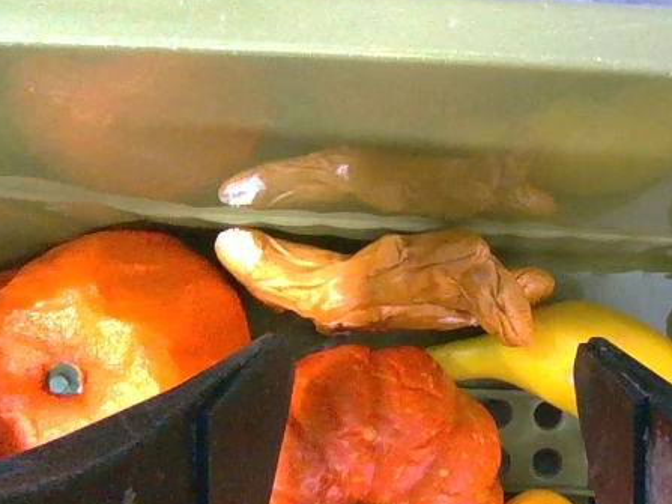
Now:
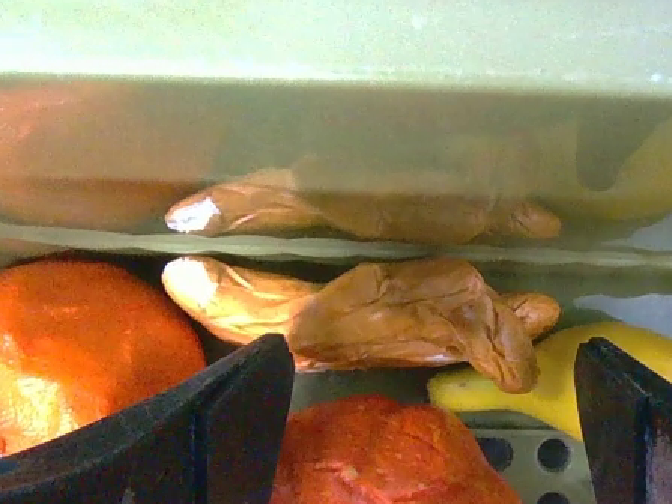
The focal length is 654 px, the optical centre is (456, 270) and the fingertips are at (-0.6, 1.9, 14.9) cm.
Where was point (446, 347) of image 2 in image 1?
[456, 310]
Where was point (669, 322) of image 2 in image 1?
[652, 297]
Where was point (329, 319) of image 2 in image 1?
[356, 282]
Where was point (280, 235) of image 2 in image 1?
[316, 209]
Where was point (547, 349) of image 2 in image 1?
[542, 315]
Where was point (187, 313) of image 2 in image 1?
[234, 277]
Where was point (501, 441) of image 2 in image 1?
[502, 402]
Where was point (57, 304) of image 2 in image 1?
[130, 263]
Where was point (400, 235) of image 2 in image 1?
[418, 209]
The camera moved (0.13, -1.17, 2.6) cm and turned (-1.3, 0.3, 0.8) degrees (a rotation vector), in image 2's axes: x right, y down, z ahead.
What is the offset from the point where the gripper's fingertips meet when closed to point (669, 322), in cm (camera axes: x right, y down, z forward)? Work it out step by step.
In image 1: (652, 297)
Lens distortion: small
Corrected for the turn = (652, 297) rotated by (1.3, -0.3, -0.8) degrees = (648, 279)
Disparity in y = 279 - 322 = -43 px
Pixels from centre = 279 - 270 = 9 px
Depth = (focal length · move down - pixels from centre · move ahead) / disparity = (654 · (-1.17) - 9 · 2.6) / (-43) = (-765.18 - 23.4) / (-43) = -788.58 / (-43) = 18.3 cm
Right of the camera = (x - centre x) · depth / focal length = (669 - 456) · 18.3 / 654 = 6.0 cm
Down from the camera = (y - centre y) · depth / focal length = (322 - 270) · 18.3 / 654 = 1.5 cm
From the fingertips = (right, down, depth) - fingertips = (6.0, 1.5, 18.3) - (-0.6, 1.9, 14.9) = (6.6, -0.4, 3.4) cm
Between the fingers? no
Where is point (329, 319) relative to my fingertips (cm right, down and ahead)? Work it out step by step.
In image 1: (356, 282)
Lens distortion: small
Corrected for the turn = (356, 282) rotated by (1.3, -0.3, -0.8) degrees = (353, 269)
Disparity in y = 269 - 319 = -50 px
Pixels from centre = 269 - 270 = -1 px
Depth = (focal length · move down - pixels from centre · move ahead) / disparity = (654 · (-1.17) - (-1) · 2.6) / (-50) = (-765.18 - (-2.6)) / (-50) = -762.58 / (-50) = 15.3 cm
Right of the camera = (x - centre x) · depth / focal length = (329 - 456) · 15.3 / 654 = -3.0 cm
Down from the camera = (y - centre y) · depth / focal length = (319 - 270) · 15.3 / 654 = 1.1 cm
From the fingertips = (right, down, depth) - fingertips = (-3.0, 1.1, 15.3) - (-0.6, 1.9, 14.9) = (-2.4, -0.8, 0.4) cm
Between the fingers? maybe
